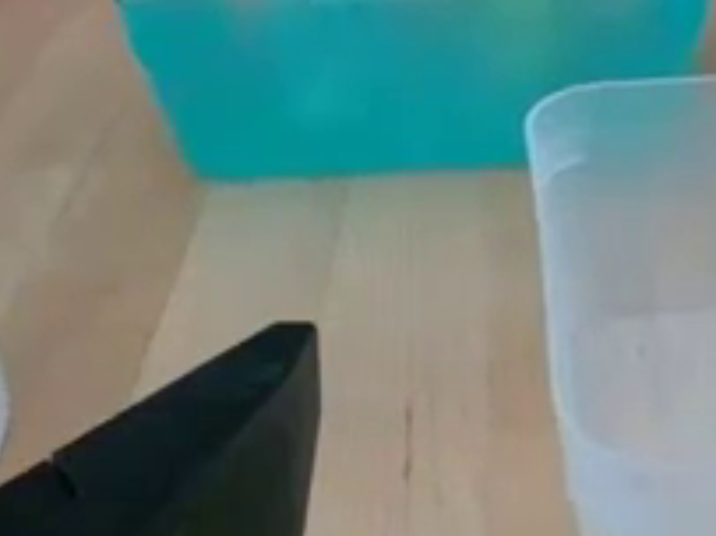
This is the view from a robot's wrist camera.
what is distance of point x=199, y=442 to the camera I'd estimate 0.082 m.
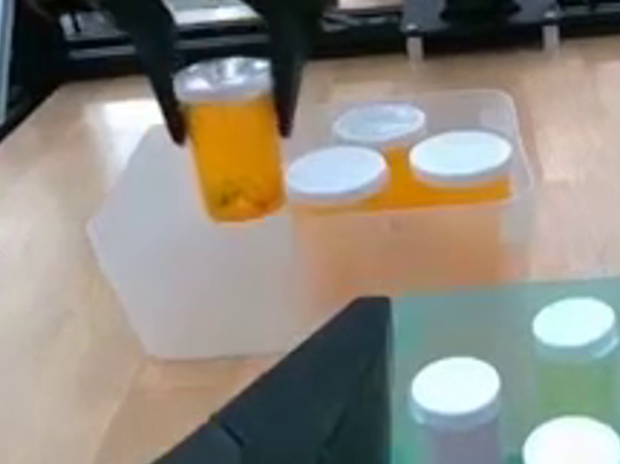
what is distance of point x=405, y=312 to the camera I'd estimate 0.303 m.
